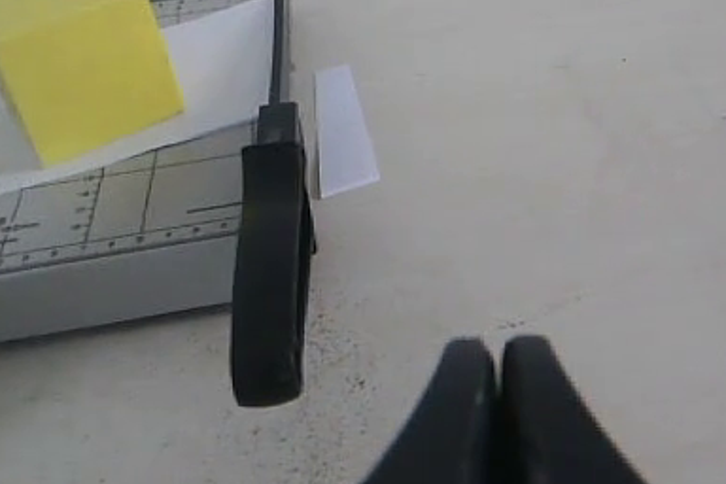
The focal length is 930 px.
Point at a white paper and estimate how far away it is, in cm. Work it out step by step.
Position in the image: (343, 138)
Opposite edges: (318, 133), (367, 130)
Size in pixels = sqrt((367 - 318)^2 + (133 - 130)^2) = 49 px
Actual size ≈ 2.4 cm
Depth = focal length * actual size / size in pixels = 930 * 2.4 / 49 = 45.6 cm
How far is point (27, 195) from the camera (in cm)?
37.0
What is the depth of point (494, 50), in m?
0.51
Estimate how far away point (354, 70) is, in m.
0.50
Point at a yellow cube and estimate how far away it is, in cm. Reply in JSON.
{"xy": [65, 29], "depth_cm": 36.1}
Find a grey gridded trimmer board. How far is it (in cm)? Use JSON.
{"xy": [129, 241], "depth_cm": 34.5}
